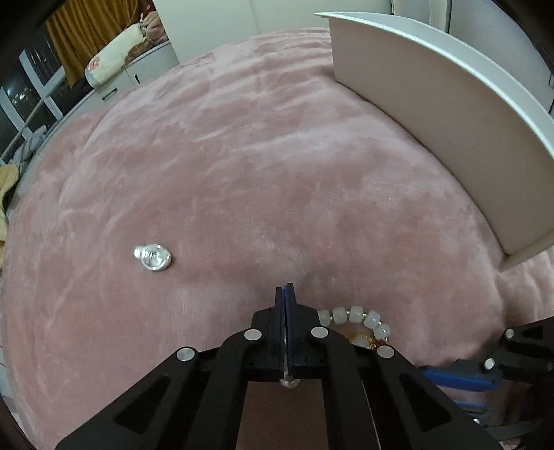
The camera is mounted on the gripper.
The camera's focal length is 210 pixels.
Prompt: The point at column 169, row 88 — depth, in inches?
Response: 10.7 in.

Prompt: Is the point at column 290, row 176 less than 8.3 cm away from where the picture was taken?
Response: No.

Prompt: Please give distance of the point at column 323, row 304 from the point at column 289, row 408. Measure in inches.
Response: 2.7 in.

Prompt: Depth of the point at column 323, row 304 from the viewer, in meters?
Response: 0.118 m.

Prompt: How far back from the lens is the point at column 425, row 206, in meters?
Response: 0.125 m.

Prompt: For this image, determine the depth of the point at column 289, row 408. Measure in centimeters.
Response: 9.4 cm.

